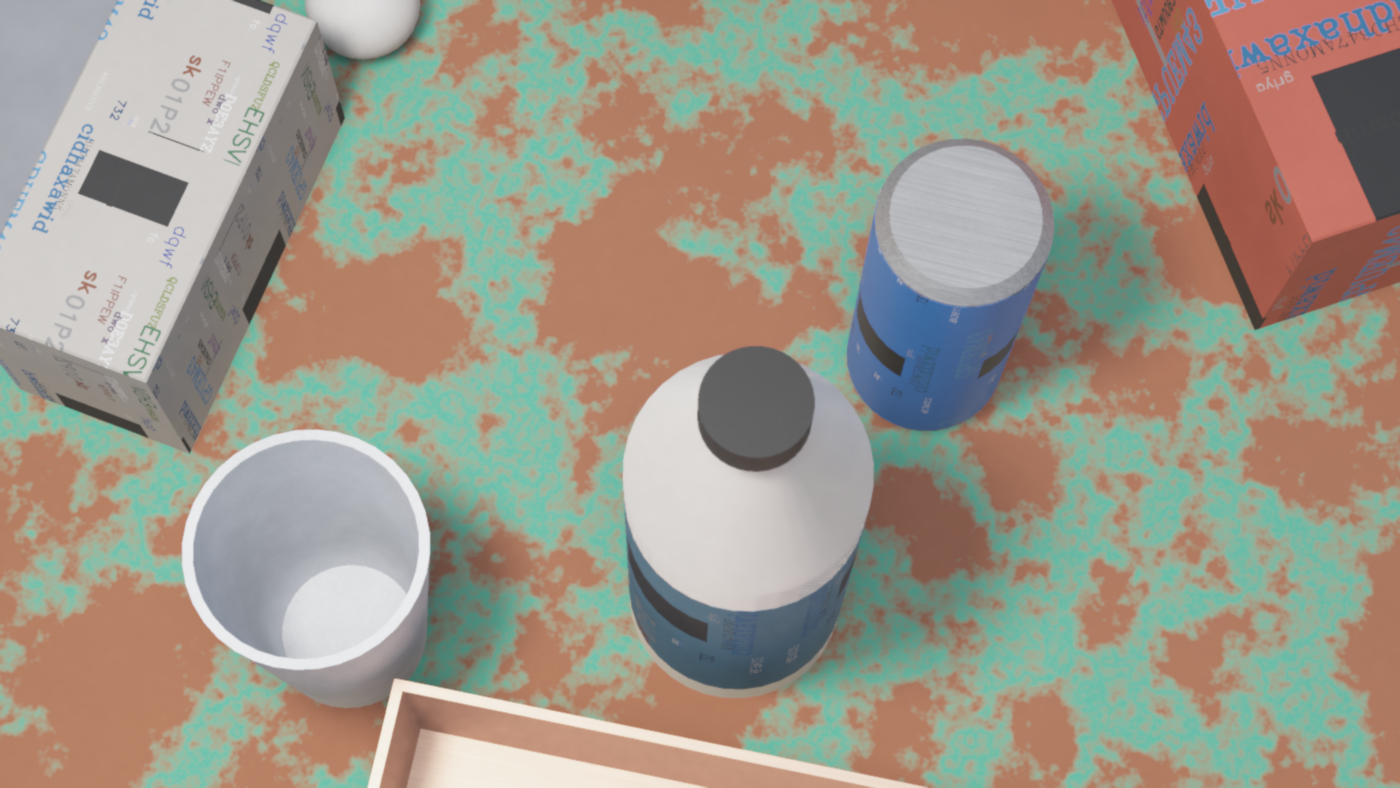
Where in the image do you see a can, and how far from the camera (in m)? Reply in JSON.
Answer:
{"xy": [946, 281], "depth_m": 0.762}

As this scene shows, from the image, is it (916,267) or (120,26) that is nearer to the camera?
(916,267)

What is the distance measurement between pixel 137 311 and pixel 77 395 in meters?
0.063

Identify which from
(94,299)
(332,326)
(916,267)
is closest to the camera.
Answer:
(916,267)

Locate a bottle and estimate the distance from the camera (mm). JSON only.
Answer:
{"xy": [743, 519], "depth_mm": 698}

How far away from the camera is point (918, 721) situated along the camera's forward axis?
0.858 metres

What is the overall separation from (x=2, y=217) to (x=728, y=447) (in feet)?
3.445

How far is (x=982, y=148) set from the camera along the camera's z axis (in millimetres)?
775

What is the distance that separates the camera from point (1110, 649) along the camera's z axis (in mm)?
867

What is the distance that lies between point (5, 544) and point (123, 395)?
0.077 meters

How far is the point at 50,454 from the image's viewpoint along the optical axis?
2.895ft

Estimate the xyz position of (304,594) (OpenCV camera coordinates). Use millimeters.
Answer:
(-131, 66, 865)

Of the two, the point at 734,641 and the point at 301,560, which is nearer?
the point at 734,641

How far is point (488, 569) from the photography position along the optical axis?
0.872 m

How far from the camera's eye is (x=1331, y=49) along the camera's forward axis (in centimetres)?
83.9

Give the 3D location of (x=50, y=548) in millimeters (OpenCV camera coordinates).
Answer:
(-216, 51, 872)

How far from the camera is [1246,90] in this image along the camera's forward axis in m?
0.835

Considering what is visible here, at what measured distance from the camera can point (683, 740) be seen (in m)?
0.789

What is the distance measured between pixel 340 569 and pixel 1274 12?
1.163 ft
